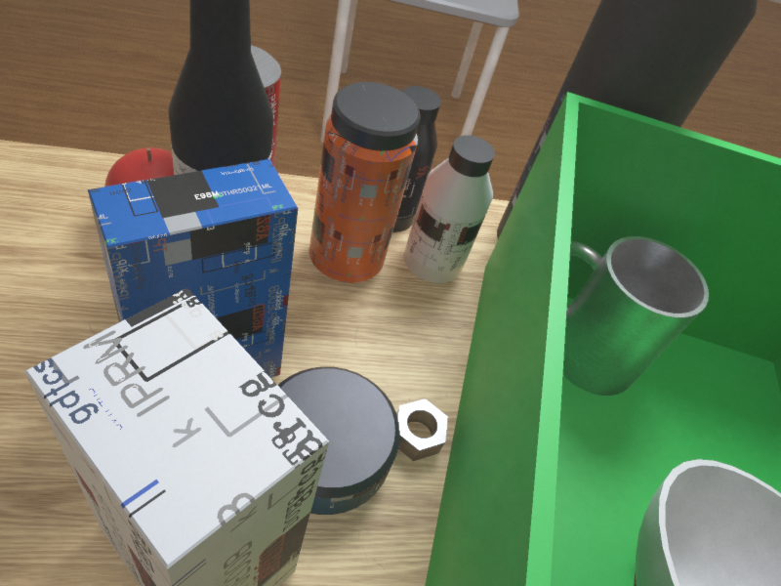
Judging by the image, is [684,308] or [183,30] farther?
[183,30]

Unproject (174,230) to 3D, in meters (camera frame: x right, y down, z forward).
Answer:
(-0.097, -0.028, 0.273)

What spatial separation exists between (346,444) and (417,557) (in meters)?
0.078

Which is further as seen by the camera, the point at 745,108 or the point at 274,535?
the point at 745,108

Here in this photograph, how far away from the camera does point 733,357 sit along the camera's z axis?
505 mm

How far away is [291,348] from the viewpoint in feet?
1.413

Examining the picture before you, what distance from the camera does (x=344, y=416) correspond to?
0.366m

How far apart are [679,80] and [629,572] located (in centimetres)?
30.4

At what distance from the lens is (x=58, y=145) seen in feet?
4.989

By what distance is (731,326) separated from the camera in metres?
0.493

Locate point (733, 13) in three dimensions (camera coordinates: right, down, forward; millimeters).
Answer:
(197, -161, 352)

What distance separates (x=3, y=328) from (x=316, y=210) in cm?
21.9

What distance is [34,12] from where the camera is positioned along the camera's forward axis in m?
1.860

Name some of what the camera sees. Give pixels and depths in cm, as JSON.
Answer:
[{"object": "bottle", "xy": [451, 211], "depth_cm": 43.8}, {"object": "box", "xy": [184, 448], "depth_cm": 20.4}]

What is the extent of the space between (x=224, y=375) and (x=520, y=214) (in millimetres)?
263

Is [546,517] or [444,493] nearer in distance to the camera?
[546,517]

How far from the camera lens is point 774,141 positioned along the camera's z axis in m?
2.255

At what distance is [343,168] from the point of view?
393 millimetres
